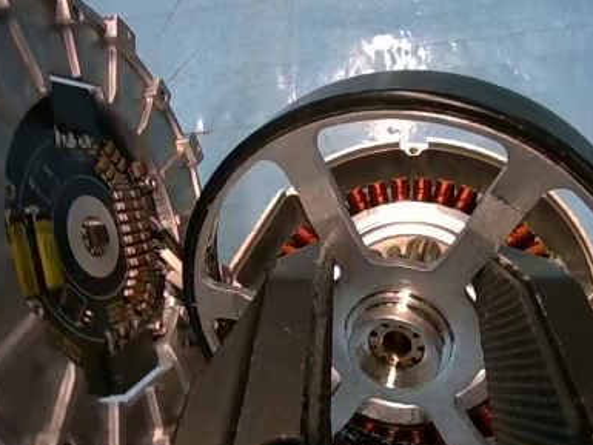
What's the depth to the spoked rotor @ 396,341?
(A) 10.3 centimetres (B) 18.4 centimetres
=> A
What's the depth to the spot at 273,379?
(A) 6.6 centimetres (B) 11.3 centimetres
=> A
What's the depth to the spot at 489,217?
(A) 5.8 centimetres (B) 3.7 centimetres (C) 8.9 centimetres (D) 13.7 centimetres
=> C
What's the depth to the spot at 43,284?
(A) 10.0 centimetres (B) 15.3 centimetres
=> A
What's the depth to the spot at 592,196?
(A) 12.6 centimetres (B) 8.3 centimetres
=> B
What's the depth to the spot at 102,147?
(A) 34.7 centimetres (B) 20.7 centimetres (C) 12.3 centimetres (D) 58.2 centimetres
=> C
